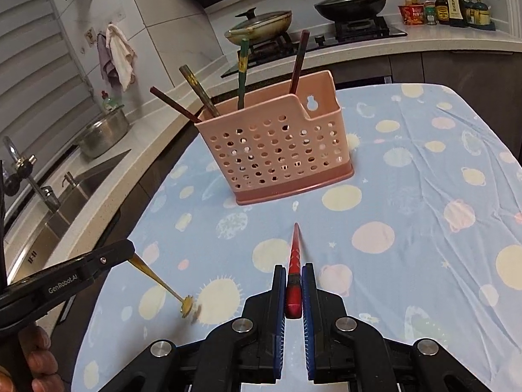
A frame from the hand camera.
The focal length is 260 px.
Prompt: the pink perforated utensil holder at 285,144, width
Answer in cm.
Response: 18.1

